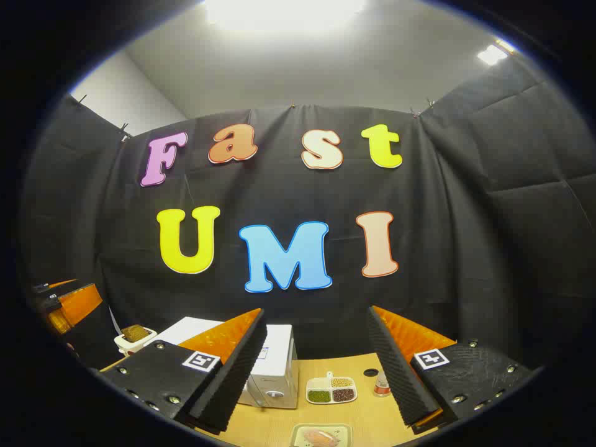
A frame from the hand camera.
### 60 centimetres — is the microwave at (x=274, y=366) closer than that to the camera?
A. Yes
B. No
A

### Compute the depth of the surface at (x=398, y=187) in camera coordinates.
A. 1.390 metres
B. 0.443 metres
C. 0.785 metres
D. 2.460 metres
C

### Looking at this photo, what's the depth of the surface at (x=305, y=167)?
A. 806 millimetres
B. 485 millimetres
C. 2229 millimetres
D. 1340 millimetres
A

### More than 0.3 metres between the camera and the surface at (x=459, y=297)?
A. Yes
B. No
A

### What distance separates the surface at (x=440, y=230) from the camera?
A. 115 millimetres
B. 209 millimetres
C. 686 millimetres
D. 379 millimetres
C

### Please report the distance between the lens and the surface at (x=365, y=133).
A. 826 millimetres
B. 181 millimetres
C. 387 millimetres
A

